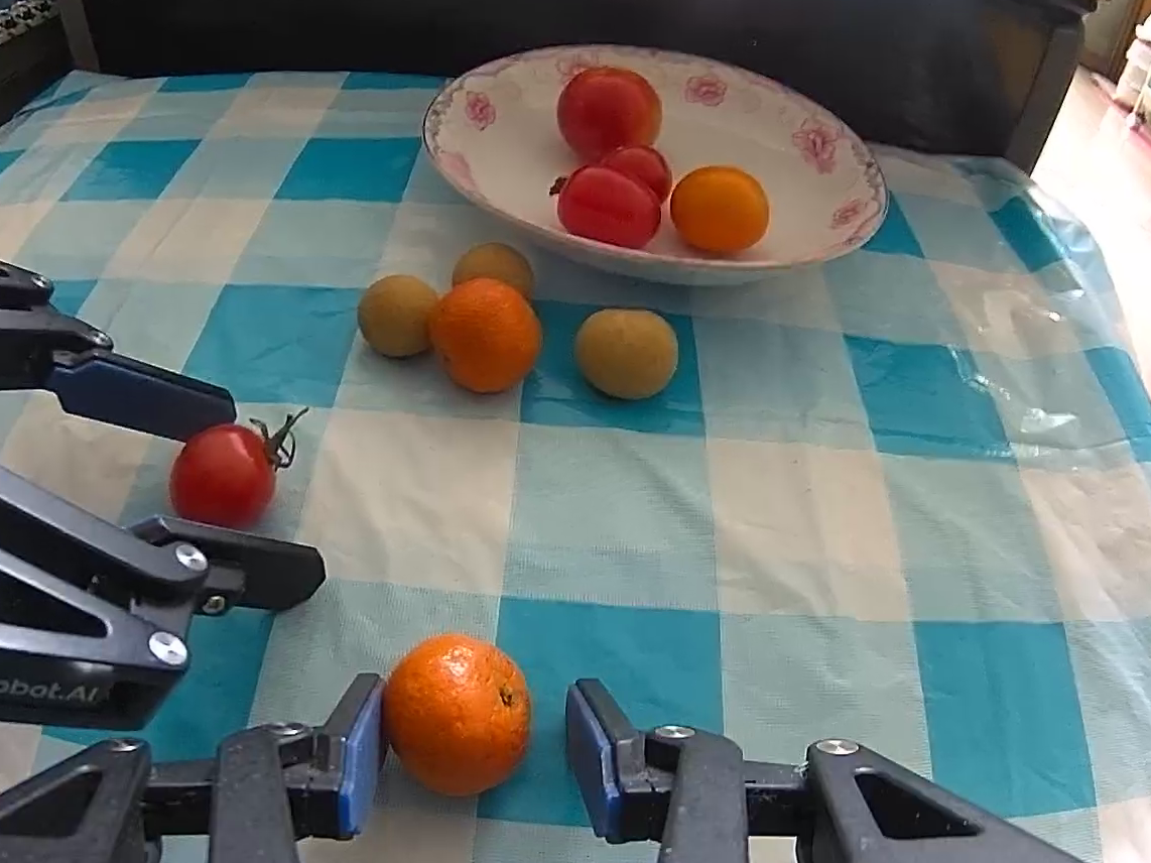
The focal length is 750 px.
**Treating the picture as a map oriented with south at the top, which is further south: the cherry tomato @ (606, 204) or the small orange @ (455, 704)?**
the cherry tomato

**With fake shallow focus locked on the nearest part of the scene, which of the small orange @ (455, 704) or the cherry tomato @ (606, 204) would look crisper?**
the small orange

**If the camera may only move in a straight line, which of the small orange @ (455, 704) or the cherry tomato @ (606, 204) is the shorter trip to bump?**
the small orange

